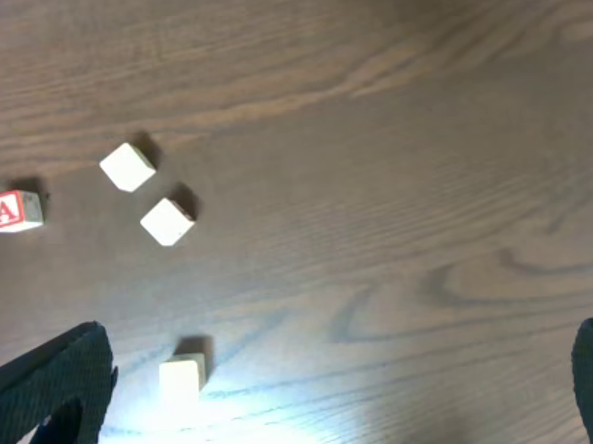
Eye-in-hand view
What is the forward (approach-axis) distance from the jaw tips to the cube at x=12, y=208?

29.0 cm

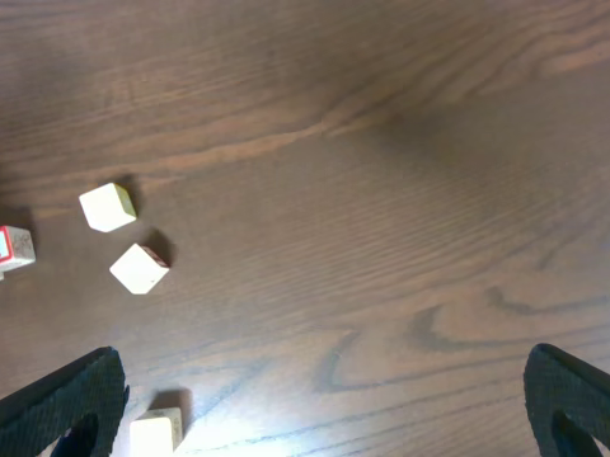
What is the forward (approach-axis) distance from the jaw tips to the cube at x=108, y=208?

24.9 cm

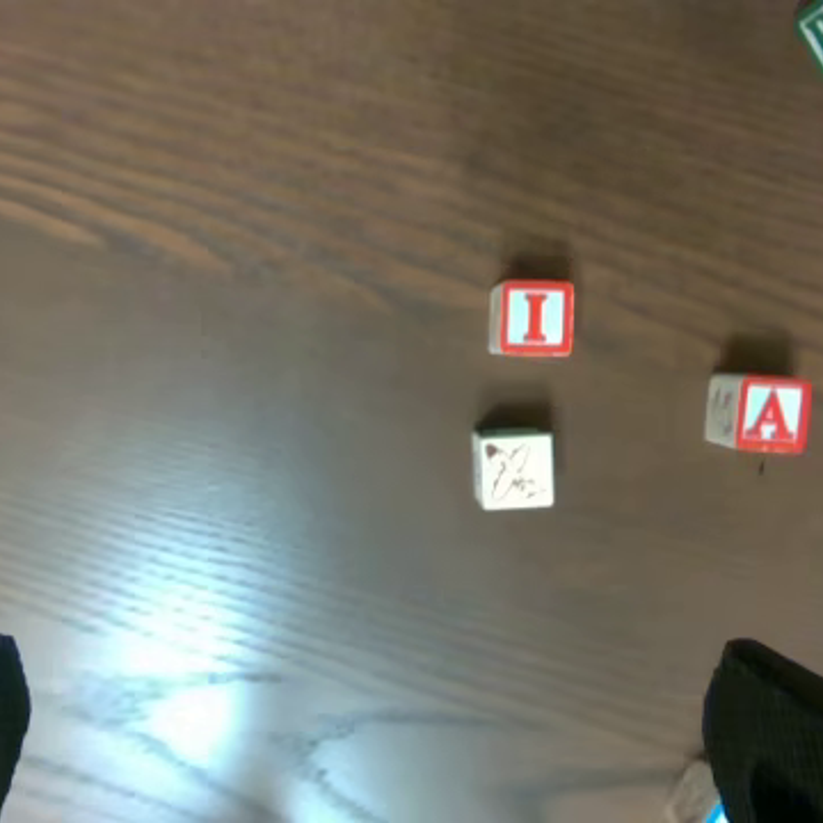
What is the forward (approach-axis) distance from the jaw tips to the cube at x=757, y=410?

20.5 cm

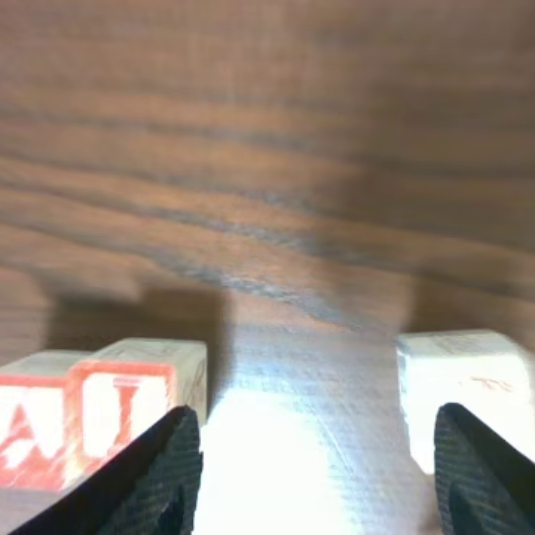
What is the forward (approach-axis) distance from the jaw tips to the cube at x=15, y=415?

3.3 cm

